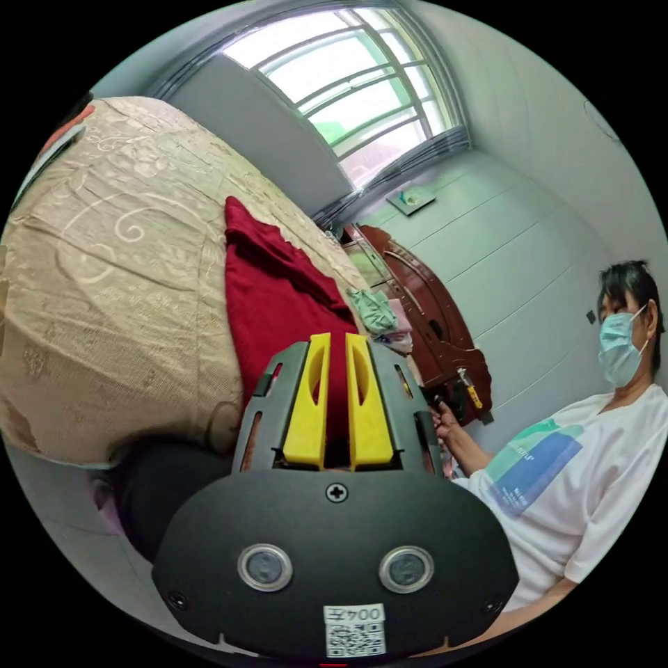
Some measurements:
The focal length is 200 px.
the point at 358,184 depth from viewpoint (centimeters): 220.3
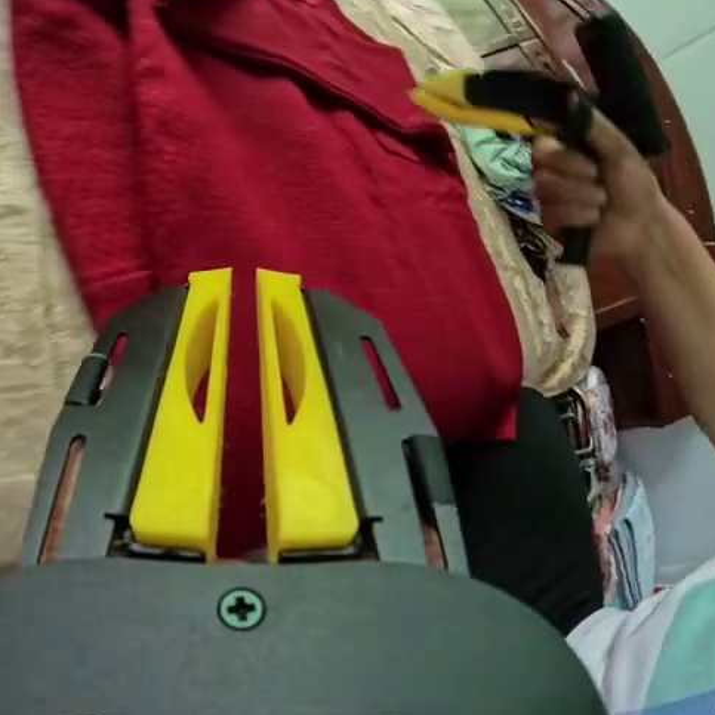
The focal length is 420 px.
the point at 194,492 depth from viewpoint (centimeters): 6.8
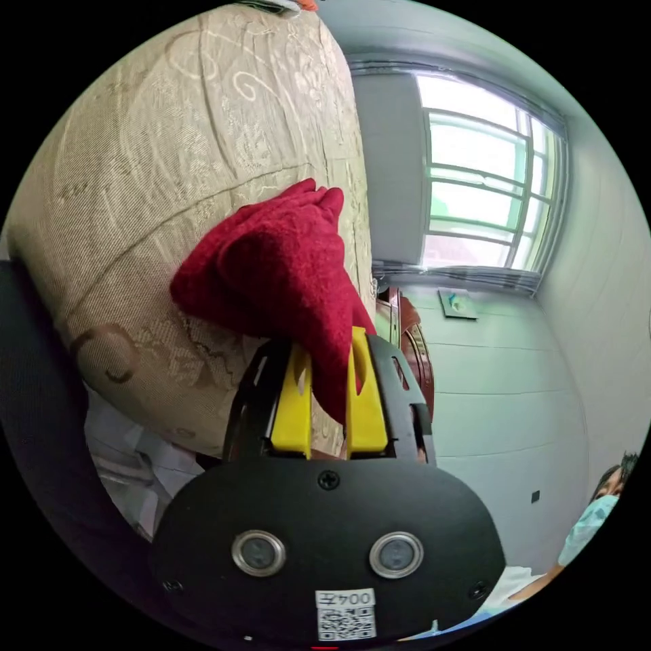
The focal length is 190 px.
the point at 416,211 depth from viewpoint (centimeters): 187.9
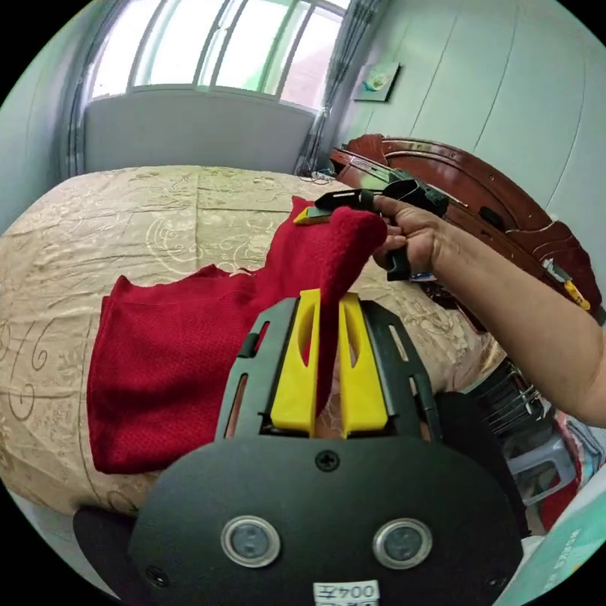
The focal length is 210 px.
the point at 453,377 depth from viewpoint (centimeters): 45.0
